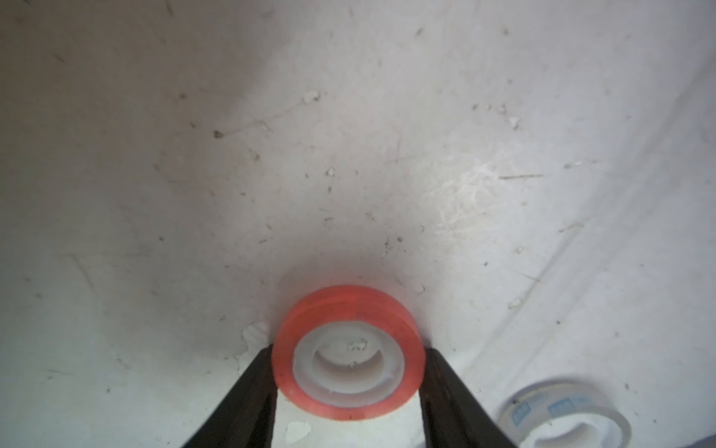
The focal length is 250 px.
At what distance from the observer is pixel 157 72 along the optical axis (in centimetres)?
6.4

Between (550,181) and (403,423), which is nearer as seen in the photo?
(550,181)

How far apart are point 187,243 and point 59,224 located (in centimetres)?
4.1

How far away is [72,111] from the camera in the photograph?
68mm

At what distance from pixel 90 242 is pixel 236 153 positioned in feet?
0.20

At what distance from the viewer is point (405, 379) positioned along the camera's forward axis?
0.280 feet

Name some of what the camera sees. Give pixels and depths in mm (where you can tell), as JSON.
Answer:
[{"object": "orange-red tape roll", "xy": [344, 307]}, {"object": "bench", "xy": [232, 155], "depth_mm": 71}]

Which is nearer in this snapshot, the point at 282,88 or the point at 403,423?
the point at 282,88

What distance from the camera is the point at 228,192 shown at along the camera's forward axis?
7.5 centimetres

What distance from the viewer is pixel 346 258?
82 millimetres

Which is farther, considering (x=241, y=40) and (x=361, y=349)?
(x=361, y=349)

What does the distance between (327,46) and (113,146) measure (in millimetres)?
65

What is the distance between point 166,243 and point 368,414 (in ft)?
0.29

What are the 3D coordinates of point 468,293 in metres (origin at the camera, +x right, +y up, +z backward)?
(0.040, -0.023, -0.086)

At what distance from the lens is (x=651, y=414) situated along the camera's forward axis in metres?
0.11

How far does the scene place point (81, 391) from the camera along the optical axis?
0.359ft

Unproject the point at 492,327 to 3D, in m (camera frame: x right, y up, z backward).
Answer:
(0.051, -0.036, -0.091)

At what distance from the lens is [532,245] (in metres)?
0.08
